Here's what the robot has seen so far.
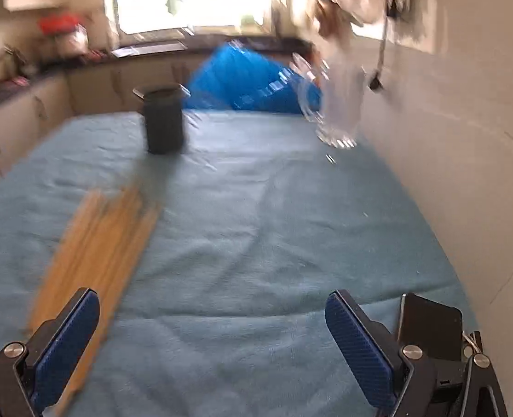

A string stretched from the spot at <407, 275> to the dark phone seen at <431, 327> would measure 0.077 meters.
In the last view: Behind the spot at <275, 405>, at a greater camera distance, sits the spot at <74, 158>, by 0.263 meters.
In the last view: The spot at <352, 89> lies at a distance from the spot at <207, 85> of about 0.485 meters.
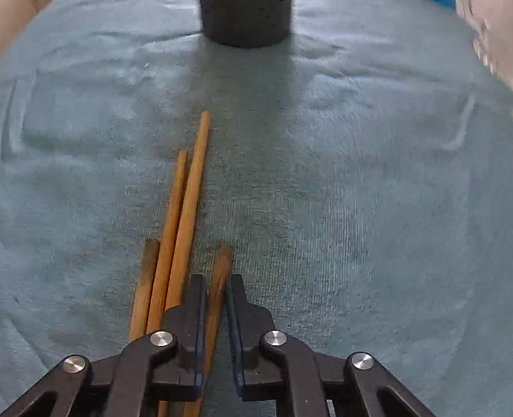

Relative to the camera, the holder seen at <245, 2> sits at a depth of 0.153 meters.
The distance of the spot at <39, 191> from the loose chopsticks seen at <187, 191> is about 0.101 meters.
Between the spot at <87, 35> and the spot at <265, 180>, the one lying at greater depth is the spot at <87, 35>.
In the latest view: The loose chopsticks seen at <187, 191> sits 0.139 meters from the camera.
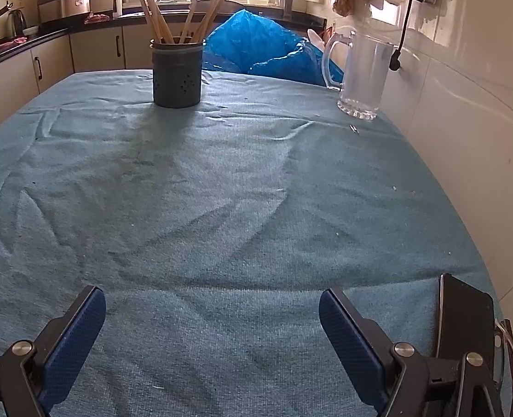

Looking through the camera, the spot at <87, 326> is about 0.084 meters away.
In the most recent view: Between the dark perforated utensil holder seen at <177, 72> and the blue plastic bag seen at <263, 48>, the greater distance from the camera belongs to the blue plastic bag.
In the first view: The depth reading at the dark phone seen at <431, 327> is 0.210 meters.
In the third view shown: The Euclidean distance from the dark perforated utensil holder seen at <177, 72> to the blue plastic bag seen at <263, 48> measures 0.518 meters.
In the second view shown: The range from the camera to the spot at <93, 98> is 0.168 meters.
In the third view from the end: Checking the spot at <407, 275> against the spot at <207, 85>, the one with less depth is the spot at <407, 275>.
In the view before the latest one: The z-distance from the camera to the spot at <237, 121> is 0.162 meters.
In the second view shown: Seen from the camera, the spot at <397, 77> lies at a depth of 0.186 meters.
